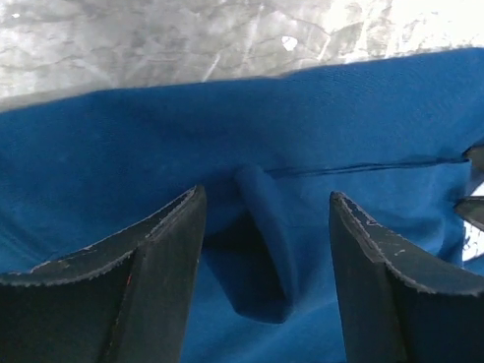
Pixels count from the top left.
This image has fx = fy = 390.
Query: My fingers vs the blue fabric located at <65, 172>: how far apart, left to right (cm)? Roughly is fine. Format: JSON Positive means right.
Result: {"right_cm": -7}
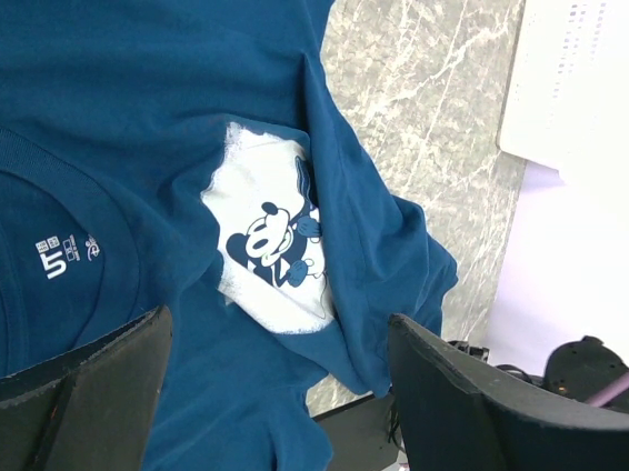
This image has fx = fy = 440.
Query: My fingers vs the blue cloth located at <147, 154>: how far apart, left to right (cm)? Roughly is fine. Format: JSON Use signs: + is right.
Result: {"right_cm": -8}
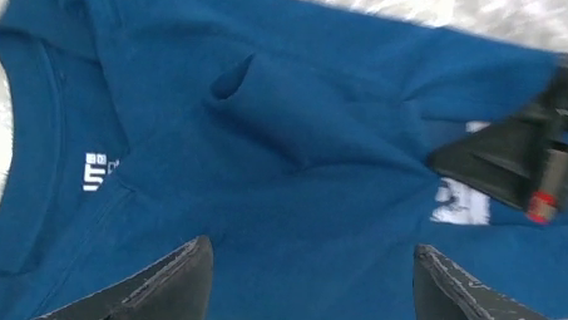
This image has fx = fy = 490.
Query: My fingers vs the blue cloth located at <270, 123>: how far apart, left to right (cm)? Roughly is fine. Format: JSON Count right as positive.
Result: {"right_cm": -3}
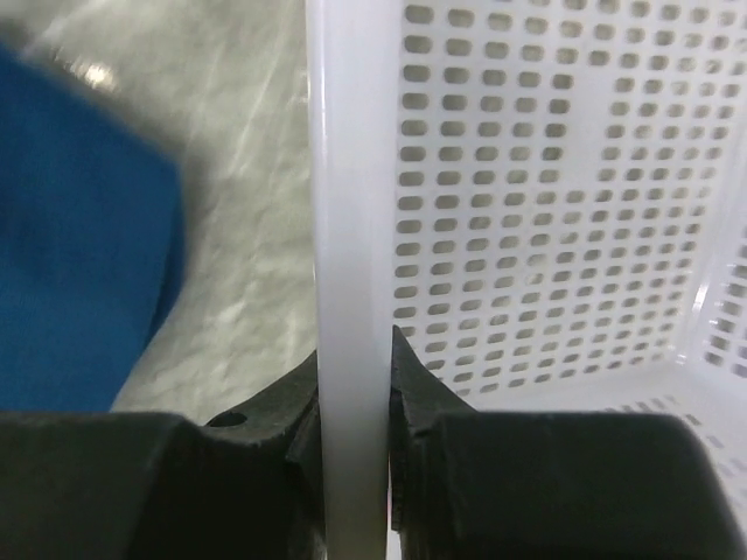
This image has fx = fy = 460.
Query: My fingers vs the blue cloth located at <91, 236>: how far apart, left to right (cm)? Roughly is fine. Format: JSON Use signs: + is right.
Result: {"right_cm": -8}
